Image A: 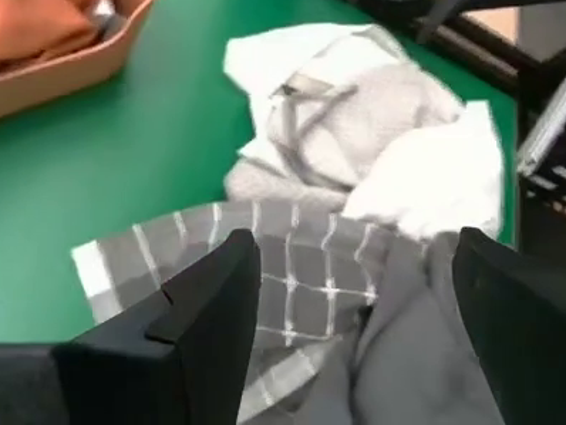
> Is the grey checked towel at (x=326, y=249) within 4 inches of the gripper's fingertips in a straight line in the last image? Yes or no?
no
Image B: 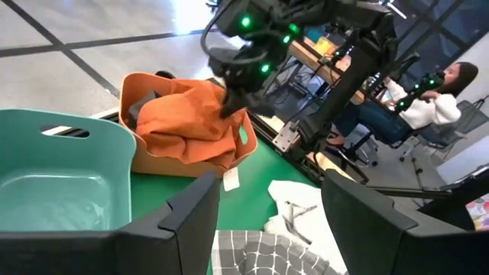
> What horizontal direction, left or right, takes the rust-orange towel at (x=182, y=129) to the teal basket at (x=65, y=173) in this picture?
left
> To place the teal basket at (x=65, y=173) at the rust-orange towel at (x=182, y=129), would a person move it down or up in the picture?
up
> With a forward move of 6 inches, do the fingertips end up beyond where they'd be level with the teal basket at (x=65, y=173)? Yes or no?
no
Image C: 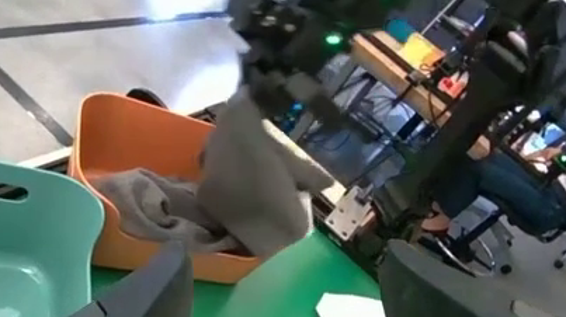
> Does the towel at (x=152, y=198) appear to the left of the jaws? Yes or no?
yes
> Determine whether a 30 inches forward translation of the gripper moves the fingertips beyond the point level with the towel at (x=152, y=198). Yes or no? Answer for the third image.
yes
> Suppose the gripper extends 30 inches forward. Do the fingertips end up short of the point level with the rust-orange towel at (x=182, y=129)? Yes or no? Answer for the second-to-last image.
no
